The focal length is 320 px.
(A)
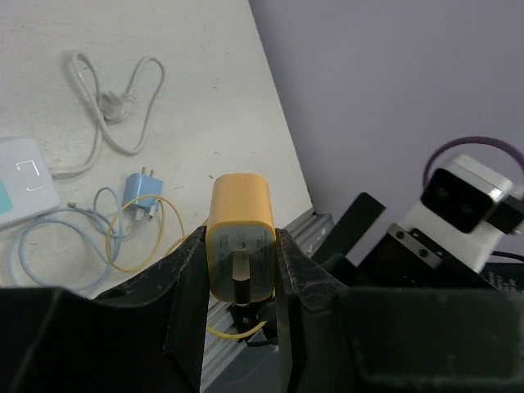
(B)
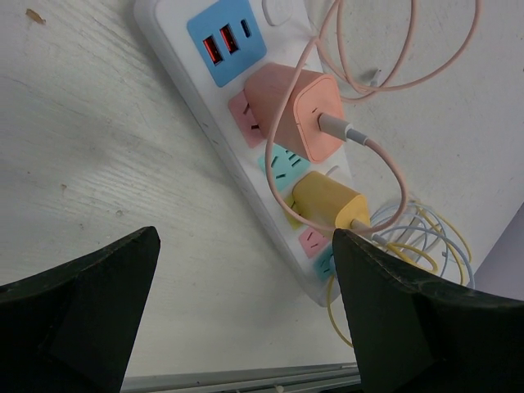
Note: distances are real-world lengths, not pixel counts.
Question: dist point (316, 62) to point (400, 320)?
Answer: about 16.1 centimetres

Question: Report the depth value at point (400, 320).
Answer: about 8.0 centimetres

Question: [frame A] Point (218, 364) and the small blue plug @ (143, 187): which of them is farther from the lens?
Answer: point (218, 364)

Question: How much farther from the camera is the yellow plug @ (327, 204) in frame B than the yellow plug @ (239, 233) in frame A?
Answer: 8.3 centimetres

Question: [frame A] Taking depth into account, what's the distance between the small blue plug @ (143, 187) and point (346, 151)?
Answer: about 47.5 centimetres

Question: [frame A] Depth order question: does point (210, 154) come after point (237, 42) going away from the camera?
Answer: no

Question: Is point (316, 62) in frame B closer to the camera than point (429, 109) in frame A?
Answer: yes

